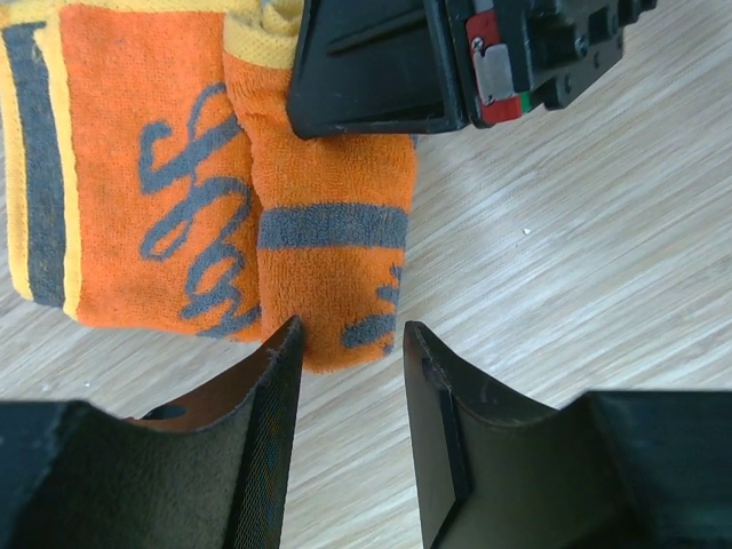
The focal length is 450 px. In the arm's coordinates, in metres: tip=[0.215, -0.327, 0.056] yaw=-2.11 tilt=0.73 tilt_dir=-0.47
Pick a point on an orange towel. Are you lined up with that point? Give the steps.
Orange towel: at (149, 222)
Going straight down, the gripper lands at: (359, 322)
Offset right in the picture ≈ -0.083 m
Offset up in the picture ≈ 0.035 m
Picture right, in the arm's axes = (cos(yaw), sin(yaw)) = (cos(-2.11), sin(-2.11)) = (-0.513, -0.858)
Picture up, in the arm's axes = (-sin(yaw), cos(yaw)) = (0.858, -0.513)
Move = offset right * picture right + offset up * picture up = -0.083 * (-0.513, -0.858) + 0.035 * (0.858, -0.513) = (0.073, 0.053) m
Goal = tip + move = (0.215, -0.327) + (0.073, 0.053) = (0.288, -0.274) m
Distance to move = sqrt(0.073^2 + 0.053^2) = 0.090 m
Lined up (within 0.02 m)? 0.090 >= 0.02, so no
